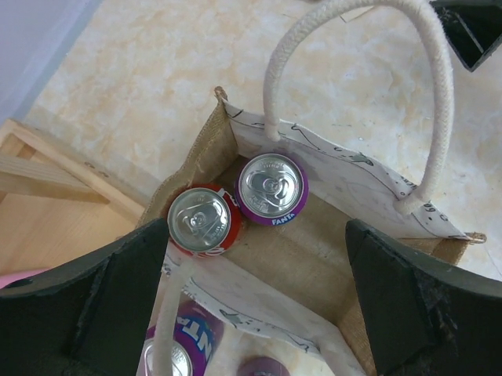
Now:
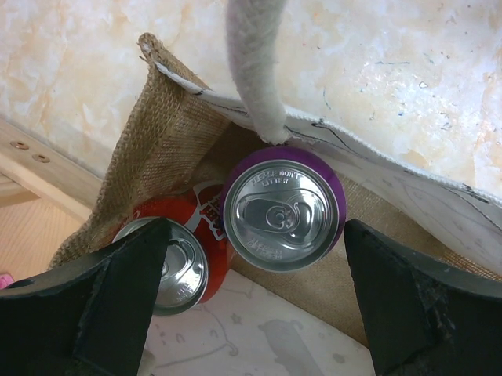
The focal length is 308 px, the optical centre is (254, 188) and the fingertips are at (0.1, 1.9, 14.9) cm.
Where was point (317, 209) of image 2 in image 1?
[291, 184]
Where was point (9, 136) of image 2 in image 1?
[82, 159]
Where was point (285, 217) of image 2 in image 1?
[274, 185]
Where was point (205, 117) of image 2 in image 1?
[230, 139]
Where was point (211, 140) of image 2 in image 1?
[227, 161]
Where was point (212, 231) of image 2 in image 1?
[231, 200]
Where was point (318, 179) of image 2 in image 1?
[294, 167]
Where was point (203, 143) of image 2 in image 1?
[224, 161]
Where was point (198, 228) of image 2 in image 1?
[224, 196]
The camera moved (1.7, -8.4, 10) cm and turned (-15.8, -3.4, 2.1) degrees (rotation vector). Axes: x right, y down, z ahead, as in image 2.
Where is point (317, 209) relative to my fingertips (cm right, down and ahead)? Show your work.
In image 1: (291, 184)
Lens distortion: small
With the camera's turn undone = (291, 184) rotated by (15.8, 3.4, -2.1) degrees = (310, 94)
Parallax in y = 94 - 209 = -115 px
Pixels from centre = 94 - 188 = -94 px
Depth = (focal length · move down - pixels from centre · move ahead) / parallax = (308 · (-8.4) - (-94) · 10) / (-115) = (-2587.2 - (-940)) / (-115) = -1647.2 / (-115) = 14.3 cm
Right of the camera = (x - centre x) · depth / focal length = (317 - 254) · 14.3 / 308 = 2.9 cm
Down from the camera = (y - centre y) · depth / focal length = (209 - 188) · 14.3 / 308 = 1.0 cm
From the fingertips = (right, down, depth) - fingertips = (2.9, 1.0, 14.3) - (0.1, 1.9, 14.9) = (2.8, -0.9, -0.6) cm
Between the fingers? maybe
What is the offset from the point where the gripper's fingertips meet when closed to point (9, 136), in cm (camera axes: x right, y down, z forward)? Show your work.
In image 1: (82, 159)
Lens distortion: small
With the camera's turn undone = (82, 159) rotated by (15.8, 3.4, -2.1) degrees = (93, 78)
Parallax in x = 93 - 9 = 84 px
Pixels from centre = 93 - 254 = -161 px
Depth = (focal length · move right - pixels from centre · move ahead) / parallax = (308 · 1.7 - (-161) · 10) / 84 = (523.6 - (-1610)) / 84 = 2133.6 / 84 = 25.4 cm
Right of the camera ≈ -20.6 cm
Down from the camera ≈ -4.3 cm
From the fingertips = (right, down, depth) - fingertips = (-20.6, -4.3, 25.4) - (0.1, 1.9, 14.9) = (-20.7, -6.2, 10.5) cm
Between the fingers? no
